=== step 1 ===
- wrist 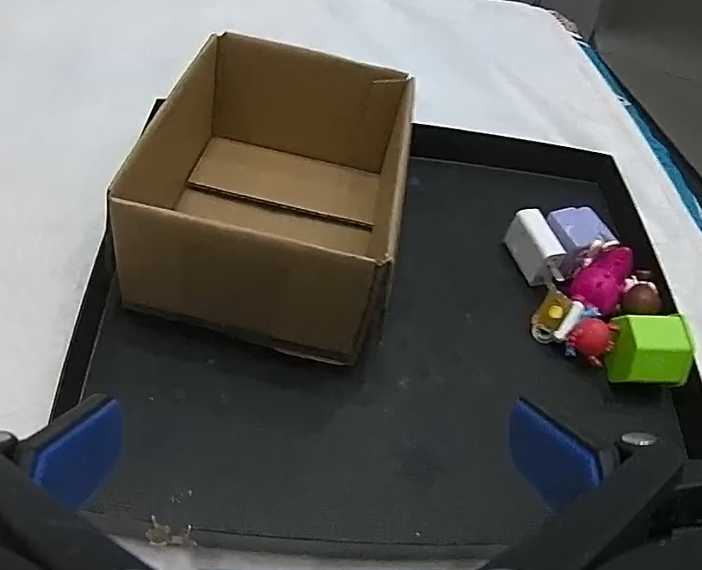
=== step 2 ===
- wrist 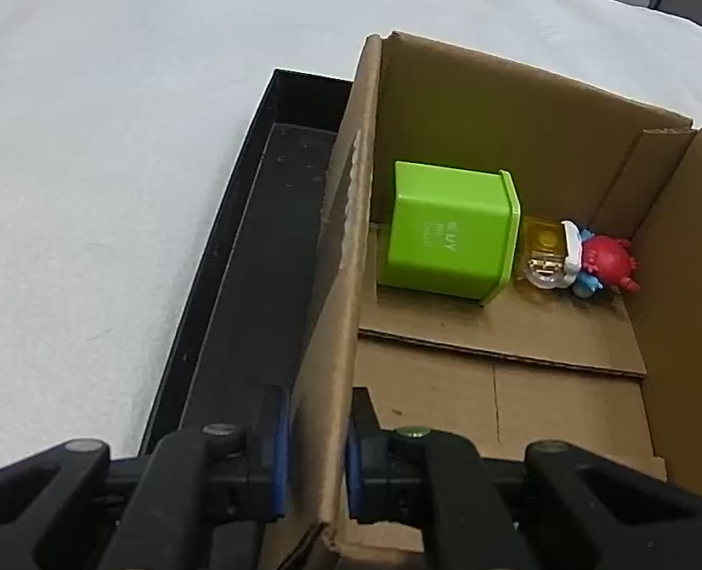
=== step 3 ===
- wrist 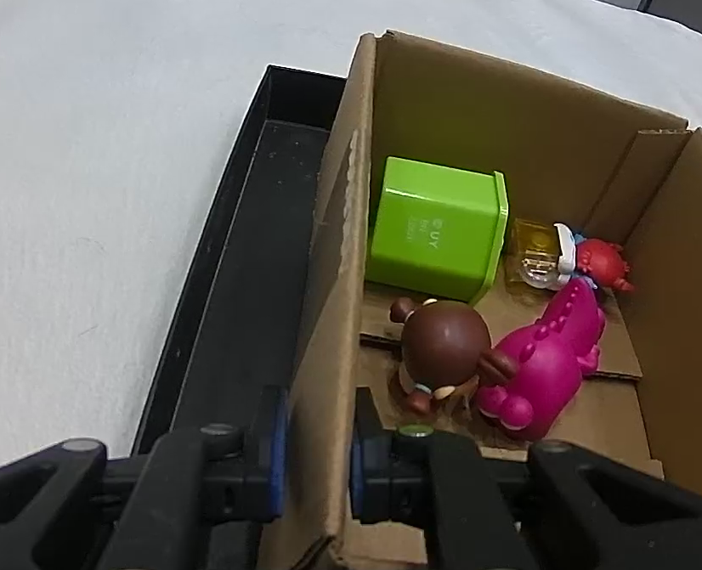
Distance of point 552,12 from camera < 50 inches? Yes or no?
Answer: Yes
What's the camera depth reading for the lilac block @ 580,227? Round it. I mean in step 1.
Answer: About 18 inches
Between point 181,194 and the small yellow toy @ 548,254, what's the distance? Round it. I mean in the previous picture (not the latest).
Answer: About 7 inches
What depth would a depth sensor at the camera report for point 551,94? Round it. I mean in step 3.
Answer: About 9 inches
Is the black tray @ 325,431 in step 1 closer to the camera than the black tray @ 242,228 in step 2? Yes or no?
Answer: No
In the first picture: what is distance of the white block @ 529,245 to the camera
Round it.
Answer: About 18 inches
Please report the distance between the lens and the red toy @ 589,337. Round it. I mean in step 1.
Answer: About 16 inches
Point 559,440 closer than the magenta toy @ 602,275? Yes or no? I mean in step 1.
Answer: Yes
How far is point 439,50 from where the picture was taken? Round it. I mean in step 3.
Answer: About 9 inches
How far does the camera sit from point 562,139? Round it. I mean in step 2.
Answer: About 10 inches
